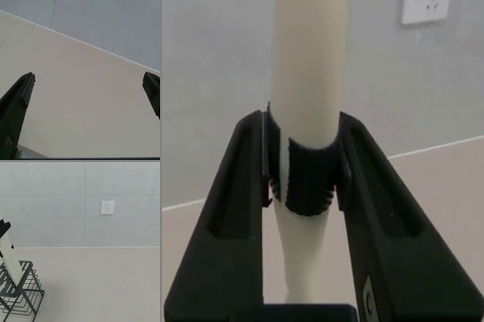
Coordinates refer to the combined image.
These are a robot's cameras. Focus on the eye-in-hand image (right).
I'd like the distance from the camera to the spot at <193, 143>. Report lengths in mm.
572 millimeters.

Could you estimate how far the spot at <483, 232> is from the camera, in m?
0.613 meters.

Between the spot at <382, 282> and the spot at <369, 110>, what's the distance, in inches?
24.4 inches.

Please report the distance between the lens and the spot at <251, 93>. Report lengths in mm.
566 millimeters.

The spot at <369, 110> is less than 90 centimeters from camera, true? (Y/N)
Y.

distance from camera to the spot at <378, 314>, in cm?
7.1 centimeters.

